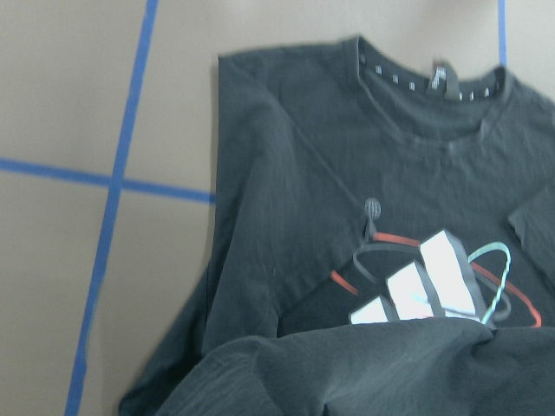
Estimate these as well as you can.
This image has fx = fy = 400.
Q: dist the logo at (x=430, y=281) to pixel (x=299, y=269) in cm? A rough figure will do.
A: Approx. 13 centimetres.
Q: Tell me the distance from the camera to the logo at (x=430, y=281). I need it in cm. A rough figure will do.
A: Approx. 39 centimetres.
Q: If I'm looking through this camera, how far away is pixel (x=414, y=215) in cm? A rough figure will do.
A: Approx. 41 centimetres.
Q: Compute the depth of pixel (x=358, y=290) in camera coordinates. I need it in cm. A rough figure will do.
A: Approx. 38 centimetres.
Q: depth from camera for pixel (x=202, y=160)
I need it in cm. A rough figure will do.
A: Approx. 37 centimetres.
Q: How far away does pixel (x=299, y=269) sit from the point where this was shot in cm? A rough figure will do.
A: Approx. 37 centimetres.
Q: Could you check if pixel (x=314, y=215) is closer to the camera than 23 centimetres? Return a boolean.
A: False
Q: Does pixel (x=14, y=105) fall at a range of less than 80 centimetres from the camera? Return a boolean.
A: True
